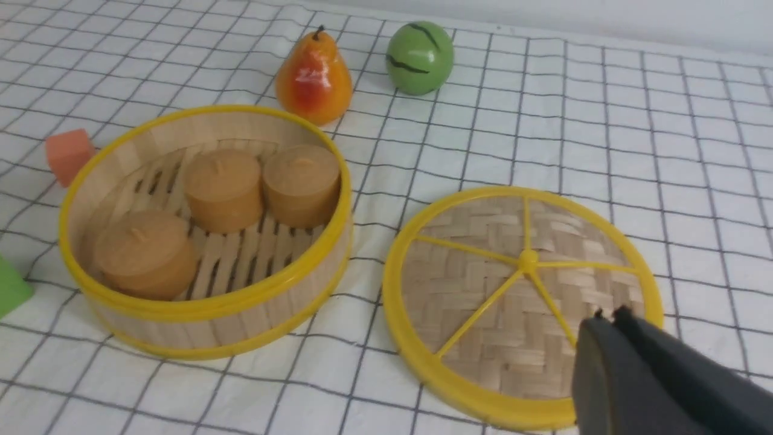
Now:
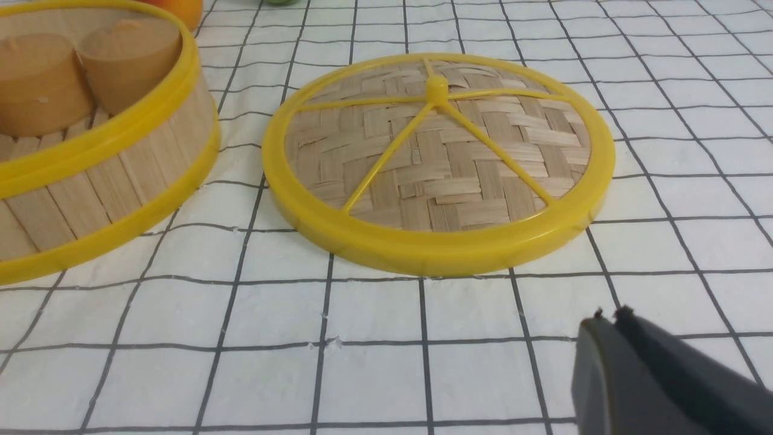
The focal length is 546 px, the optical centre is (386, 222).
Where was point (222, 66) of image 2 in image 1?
[359, 162]
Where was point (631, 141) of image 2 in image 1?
[681, 320]
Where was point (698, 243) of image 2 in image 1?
out of view
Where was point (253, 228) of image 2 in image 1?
[367, 345]
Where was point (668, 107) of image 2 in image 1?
[724, 285]
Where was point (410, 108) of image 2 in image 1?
[504, 268]
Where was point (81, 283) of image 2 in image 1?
[244, 371]
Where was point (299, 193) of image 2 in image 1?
[406, 329]
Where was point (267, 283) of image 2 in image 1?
[374, 399]
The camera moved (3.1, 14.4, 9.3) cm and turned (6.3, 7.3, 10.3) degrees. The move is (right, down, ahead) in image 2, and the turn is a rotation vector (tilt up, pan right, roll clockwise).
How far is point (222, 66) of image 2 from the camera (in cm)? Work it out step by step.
Match in image 1: (359, 162)
Lens distortion: small
Without the rotation = (359, 162) rotated by (-6.3, -7.3, -10.3) degrees = (284, 234)
Shift in y = 234 - 66 = 168 px
Pixels from centre = 234 - 222 = 12 px
Depth = (focal length · move down - pixels from centre · move ahead) / shift = (546 · 14.4 - 12 · 9.3) / 168 = (7862.4 - 111.6) / 168 = 7750.8 / 168 = 46.1 cm
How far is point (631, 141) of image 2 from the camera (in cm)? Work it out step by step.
Match in image 1: (681, 320)
Lens distortion: small
Without the rotation = (681, 320) rotated by (-6.3, -7.3, -10.3) degrees = (619, 329)
Shift in y = 329 - 141 = 188 px
Pixels from centre = 329 - 222 = 107 px
Depth = (focal length · move down - pixels from centre · move ahead) / shift = (546 · 14.4 - 107 · 9.3) / 188 = (7862.4 - 995.1) / 188 = 6867.3 / 188 = 36.5 cm
